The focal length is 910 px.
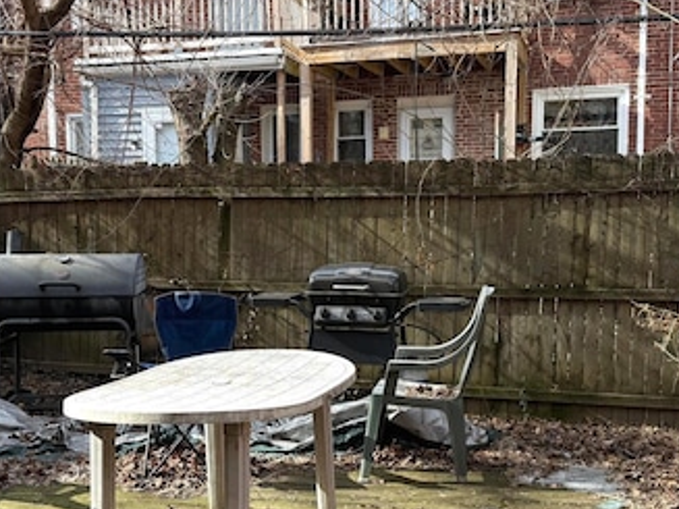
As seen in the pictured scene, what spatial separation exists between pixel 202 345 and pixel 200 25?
775 cm

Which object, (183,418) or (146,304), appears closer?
(183,418)

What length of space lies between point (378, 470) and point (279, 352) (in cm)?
110

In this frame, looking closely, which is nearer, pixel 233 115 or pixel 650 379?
pixel 650 379

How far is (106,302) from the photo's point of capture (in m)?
6.56

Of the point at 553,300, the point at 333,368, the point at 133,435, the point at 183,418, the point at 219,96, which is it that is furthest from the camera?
the point at 219,96

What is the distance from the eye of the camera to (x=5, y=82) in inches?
361

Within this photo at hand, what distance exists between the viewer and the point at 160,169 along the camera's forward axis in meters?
7.51

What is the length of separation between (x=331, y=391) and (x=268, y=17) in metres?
9.32

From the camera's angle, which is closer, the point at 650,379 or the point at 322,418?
the point at 322,418

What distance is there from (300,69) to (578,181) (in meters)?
6.89

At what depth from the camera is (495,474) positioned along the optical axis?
5125mm

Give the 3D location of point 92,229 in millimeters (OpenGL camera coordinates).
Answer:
(-2104, 210, -7667)

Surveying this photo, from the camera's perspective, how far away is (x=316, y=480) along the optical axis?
14.8ft

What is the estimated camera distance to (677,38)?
11.8 m

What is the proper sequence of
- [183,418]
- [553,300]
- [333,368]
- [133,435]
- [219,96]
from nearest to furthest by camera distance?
[183,418] → [333,368] → [133,435] → [553,300] → [219,96]

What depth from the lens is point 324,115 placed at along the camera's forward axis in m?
13.3

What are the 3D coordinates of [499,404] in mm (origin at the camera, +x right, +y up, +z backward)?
(1159, -1090, -6619)

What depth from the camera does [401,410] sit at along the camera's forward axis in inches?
219

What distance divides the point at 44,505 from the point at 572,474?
2.89m

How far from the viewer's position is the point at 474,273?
21.8 ft

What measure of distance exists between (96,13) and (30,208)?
3361mm

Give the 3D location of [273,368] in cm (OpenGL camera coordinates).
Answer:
(-29, -50, -392)
